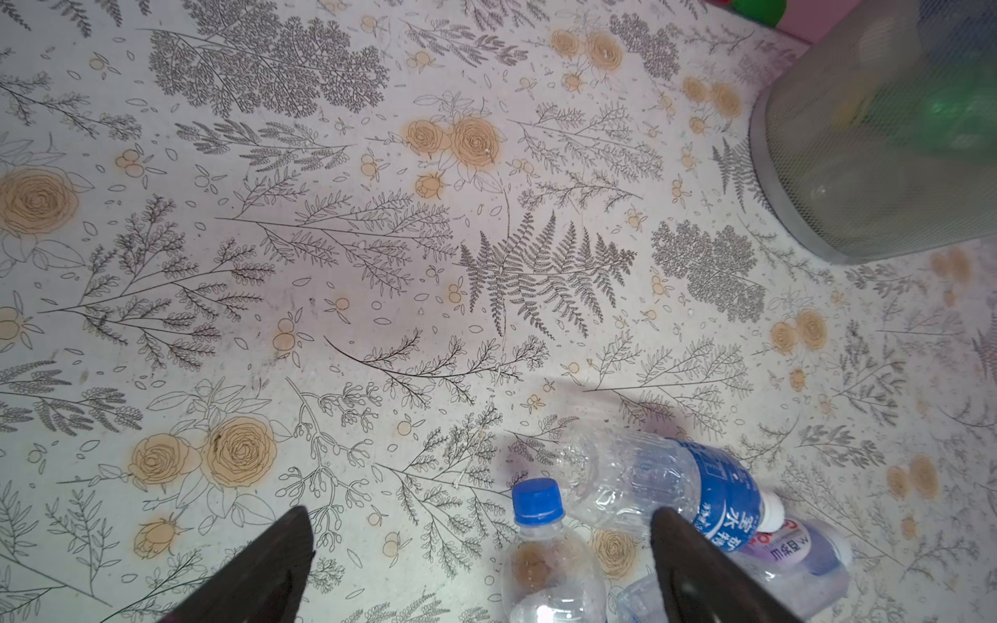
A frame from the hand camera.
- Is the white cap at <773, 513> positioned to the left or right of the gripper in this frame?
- My answer: right.
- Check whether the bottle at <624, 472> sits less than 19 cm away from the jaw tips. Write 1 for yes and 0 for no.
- 1
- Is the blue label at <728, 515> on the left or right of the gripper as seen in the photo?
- Right, judging by the image.
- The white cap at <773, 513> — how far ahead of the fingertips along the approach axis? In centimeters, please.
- About 9.6 cm, forward only.
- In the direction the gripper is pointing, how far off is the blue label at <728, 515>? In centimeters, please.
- Roughly 7.7 cm ahead of the tips.
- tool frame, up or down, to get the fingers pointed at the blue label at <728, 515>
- The gripper should go down.
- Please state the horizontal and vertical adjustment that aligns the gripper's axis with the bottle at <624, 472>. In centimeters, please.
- The alignment correction needed for the bottle at <624, 472> in gripper coordinates is 8.4 cm to the right and 8.4 cm down.
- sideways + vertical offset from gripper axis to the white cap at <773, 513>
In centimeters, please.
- You'd move 19.8 cm to the right and 12.9 cm down.
